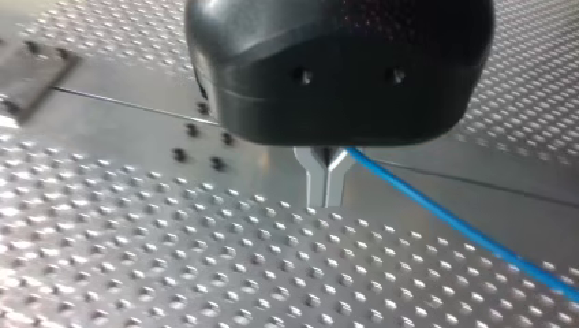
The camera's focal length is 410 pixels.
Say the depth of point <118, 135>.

336 mm

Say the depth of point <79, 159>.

315 mm

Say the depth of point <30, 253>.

261 mm

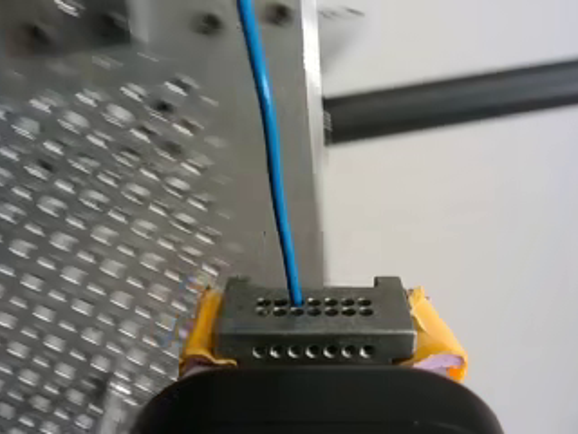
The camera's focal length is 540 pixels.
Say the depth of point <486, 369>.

394 mm

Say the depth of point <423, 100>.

303 mm

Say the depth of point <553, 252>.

358 mm

